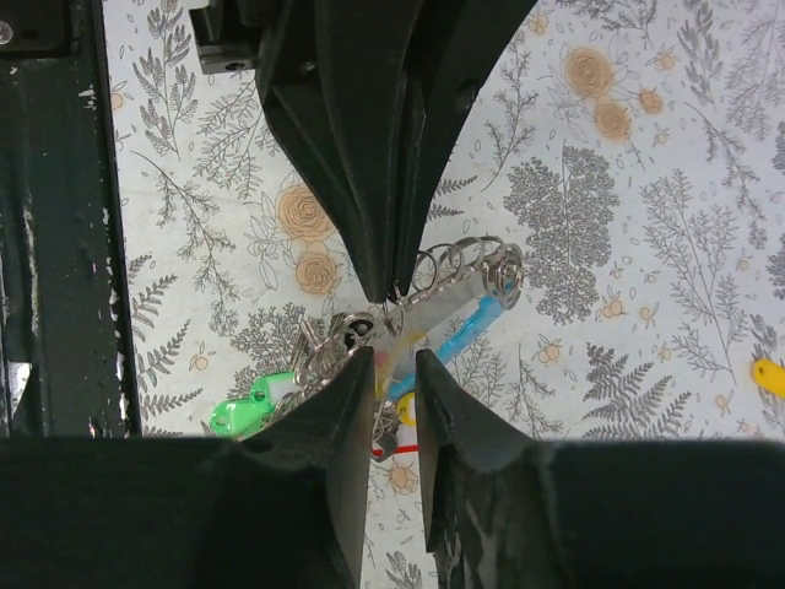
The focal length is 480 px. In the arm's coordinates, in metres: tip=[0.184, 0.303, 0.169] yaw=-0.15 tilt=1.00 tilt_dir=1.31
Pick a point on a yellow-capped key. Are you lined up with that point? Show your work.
Yellow-capped key: pixel (767, 373)
Going straight down, the gripper lands at: (355, 359)
Gap right in the image: about 0.308 m
Gap up in the image: about -0.011 m
Image right, in the arm's axes = (cos(yaw), sin(yaw)) = (cos(-0.15), sin(-0.15)) = (0.989, -0.149)
Image up, in the arm's axes = (-sin(yaw), cos(yaw)) = (0.149, 0.989)
Move = gap right * image right + gap up * image up = 0.308 * (0.989, -0.149) + (-0.011) * (0.149, 0.989) = (0.303, -0.057) m
New position = tip + move = (0.184, 0.303) + (0.303, -0.057) = (0.487, 0.246) m
Distance to move = sqrt(0.303^2 + (-0.057)^2) = 0.308 m
Lined up (within 0.02 m)? 0.308 >= 0.02, so no
